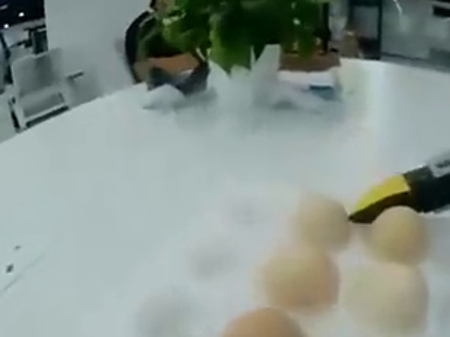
### Disregarding distance from the camera, which is smaller: the potted plant or the brown egg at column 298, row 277?
(A) the brown egg
(B) the potted plant
A

### In the image, does the potted plant appear up or down from the brown egg?
(A) down
(B) up
B

### Is it left or right that the brown egg needs to move in order to be horizontally centred in the image?
(A) right
(B) left
B

